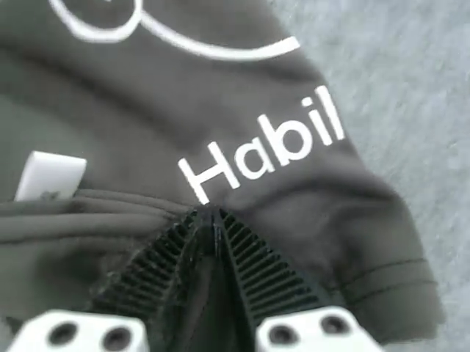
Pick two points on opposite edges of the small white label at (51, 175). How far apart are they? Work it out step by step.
Actual span ≈ 1.7 cm
Endpoints: (47, 200), (55, 154)
Apparent span = √((55 − 47)² + (200 − 154)²) = 47 px
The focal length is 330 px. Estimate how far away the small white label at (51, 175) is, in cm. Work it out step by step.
Distance from the camera = focal length × actual span / apparent span = 330 × 1.7 / 47 = 11.9 cm
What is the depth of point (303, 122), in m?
0.131
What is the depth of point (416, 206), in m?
0.147
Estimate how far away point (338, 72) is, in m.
0.133
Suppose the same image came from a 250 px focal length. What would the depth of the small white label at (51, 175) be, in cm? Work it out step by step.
Distance from the camera = focal length × actual span / apparent span = 250 × 1.7 / 47 = 9.0 cm
